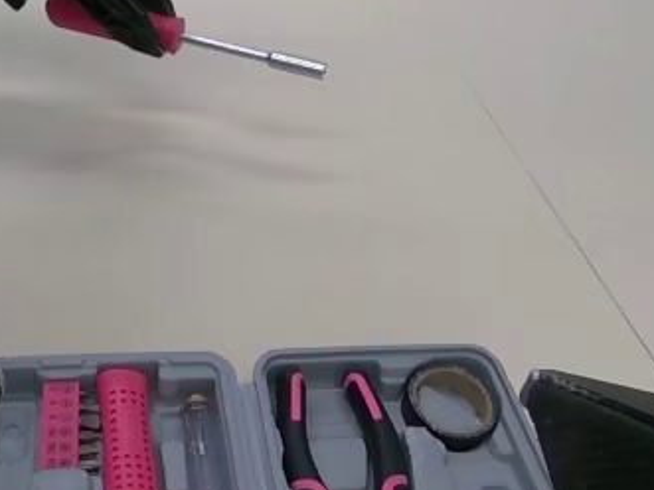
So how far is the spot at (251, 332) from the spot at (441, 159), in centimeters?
21 cm
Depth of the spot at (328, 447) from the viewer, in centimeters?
33 cm
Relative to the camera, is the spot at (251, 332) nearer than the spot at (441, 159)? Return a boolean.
true
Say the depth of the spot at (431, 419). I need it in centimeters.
35 cm
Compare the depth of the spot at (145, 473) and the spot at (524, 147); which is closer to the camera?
the spot at (145, 473)
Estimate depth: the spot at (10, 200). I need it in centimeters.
43 cm
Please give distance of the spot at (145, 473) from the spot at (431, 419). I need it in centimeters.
13 cm
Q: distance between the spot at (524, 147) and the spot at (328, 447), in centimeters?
31 cm
